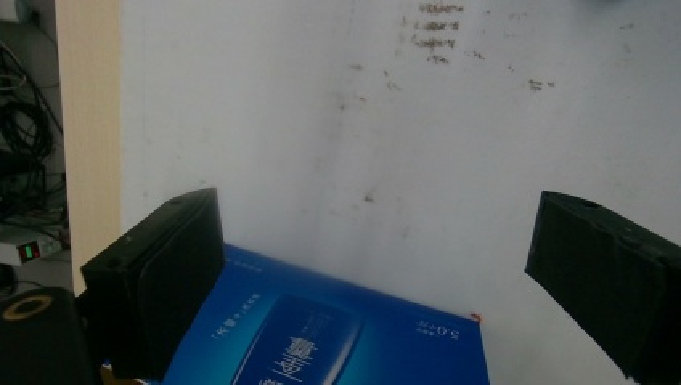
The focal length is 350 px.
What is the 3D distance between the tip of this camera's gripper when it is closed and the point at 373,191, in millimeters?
172

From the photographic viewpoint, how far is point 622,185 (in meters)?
0.240

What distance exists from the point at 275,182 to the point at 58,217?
1557mm

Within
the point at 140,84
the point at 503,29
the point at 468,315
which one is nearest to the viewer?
the point at 503,29

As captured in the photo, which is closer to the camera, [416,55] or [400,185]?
[416,55]

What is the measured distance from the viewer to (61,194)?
1.385 meters

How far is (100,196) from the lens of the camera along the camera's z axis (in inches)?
15.05

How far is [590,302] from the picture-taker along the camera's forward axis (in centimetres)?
7.2

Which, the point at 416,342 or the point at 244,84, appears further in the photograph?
the point at 244,84

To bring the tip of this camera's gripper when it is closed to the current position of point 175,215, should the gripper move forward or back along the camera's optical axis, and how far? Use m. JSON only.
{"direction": "back", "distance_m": 0.033}

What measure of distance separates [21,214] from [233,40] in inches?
64.77

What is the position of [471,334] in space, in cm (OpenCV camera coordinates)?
(10.2, 11.1, 27.2)

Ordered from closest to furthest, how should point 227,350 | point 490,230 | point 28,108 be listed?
point 227,350 < point 490,230 < point 28,108

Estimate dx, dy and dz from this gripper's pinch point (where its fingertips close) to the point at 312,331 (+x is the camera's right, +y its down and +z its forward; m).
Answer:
(-0.029, 0.088, 0.126)

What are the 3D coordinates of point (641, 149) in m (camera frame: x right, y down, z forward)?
(0.202, -0.029, 0.232)

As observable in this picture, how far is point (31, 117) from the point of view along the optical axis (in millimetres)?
1322

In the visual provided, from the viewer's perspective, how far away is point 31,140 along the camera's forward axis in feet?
4.414

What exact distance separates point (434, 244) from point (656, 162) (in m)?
0.158

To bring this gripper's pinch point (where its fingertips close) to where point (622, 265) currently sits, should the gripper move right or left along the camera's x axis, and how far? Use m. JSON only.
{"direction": "right", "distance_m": 0.042}

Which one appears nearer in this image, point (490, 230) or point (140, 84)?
point (490, 230)

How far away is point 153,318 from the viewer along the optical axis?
2.65 inches

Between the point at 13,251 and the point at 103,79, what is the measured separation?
133.8 centimetres

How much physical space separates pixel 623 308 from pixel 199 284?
9.0cm

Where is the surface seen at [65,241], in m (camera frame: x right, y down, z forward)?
(-1.095, 0.193, 1.372)

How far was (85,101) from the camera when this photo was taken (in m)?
0.355

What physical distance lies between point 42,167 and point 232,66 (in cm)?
153.6

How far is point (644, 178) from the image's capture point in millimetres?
236
